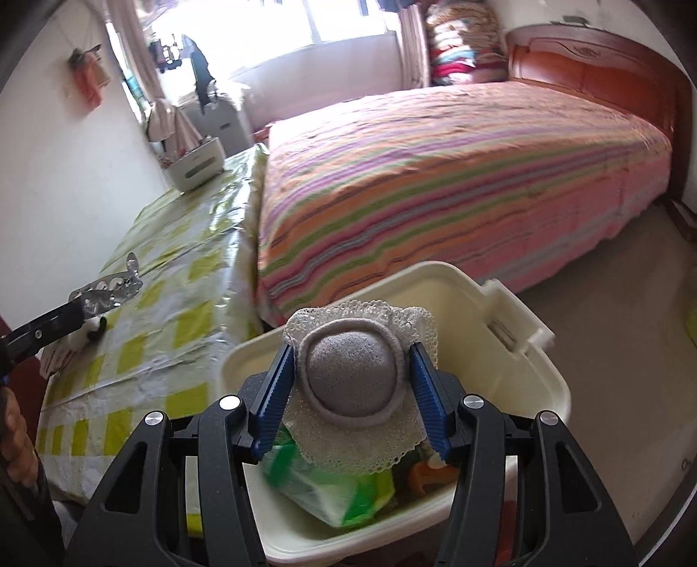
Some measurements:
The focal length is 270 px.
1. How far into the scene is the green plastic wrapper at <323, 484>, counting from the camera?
about 0.148m
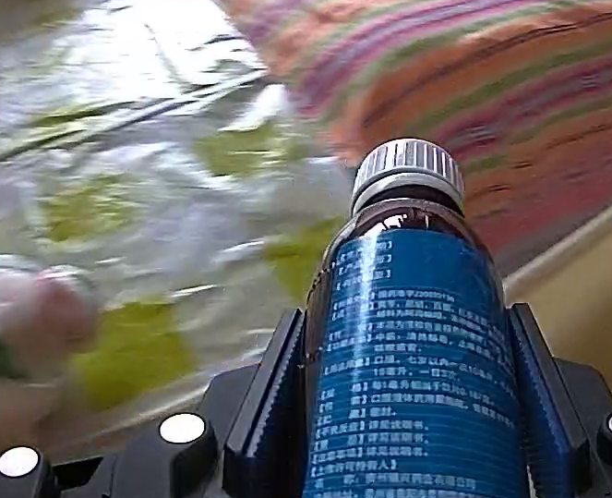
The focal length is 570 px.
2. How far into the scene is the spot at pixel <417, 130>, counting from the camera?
about 0.424m
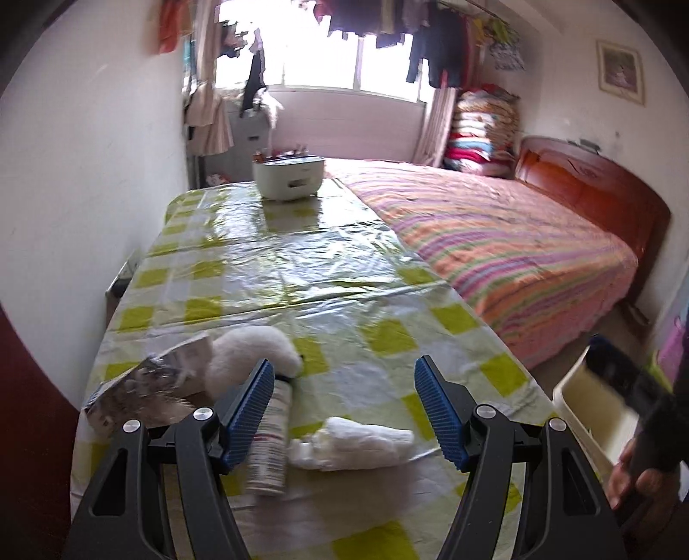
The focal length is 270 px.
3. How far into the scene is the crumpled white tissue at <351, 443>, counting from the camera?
about 0.170m
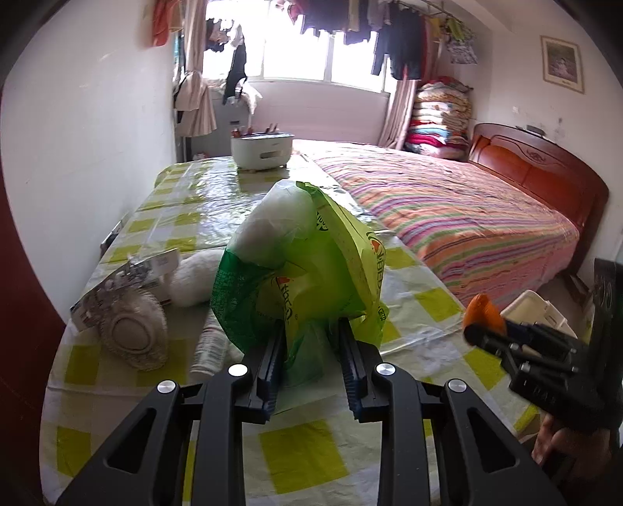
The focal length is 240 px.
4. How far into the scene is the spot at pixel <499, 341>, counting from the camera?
about 0.135m
